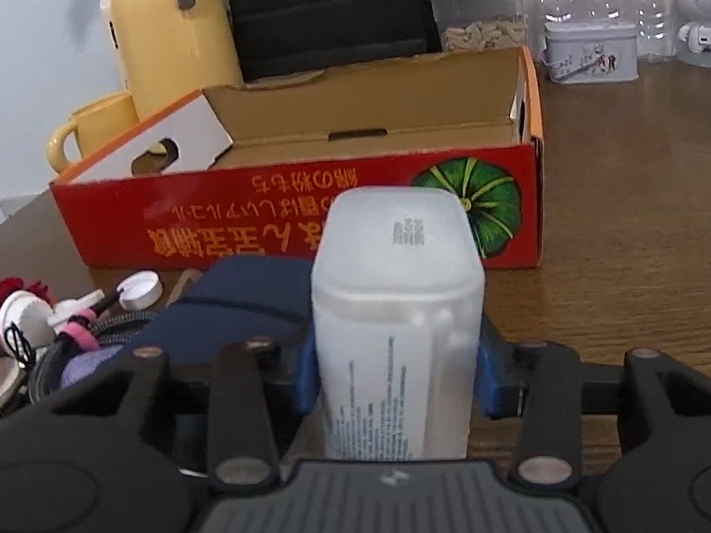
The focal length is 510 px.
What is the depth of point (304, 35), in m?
0.625
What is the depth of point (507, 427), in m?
0.168
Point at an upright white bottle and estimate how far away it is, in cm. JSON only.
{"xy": [396, 322], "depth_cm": 9.8}
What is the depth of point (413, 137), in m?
0.468
